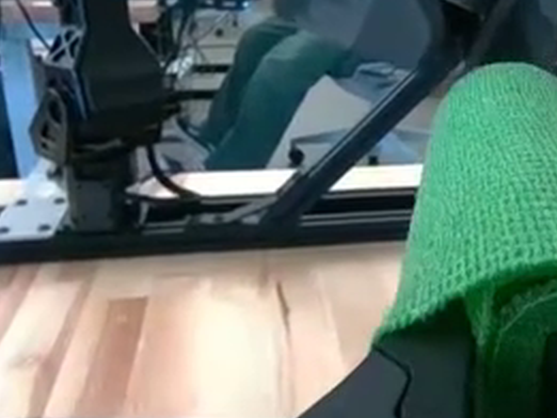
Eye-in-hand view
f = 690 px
**Estimate the distance from the camera to the point at <267, 310>. (in centimeters) Leave out the unit.**
52.2

**Estimate the distance from the camera to the point at <506, 261>. (in centimeters) Leave out the unit.**
7.8

**Estimate the distance from the camera to the point at <470, 131>. (in centimeters) Leave out the unit.**
11.8

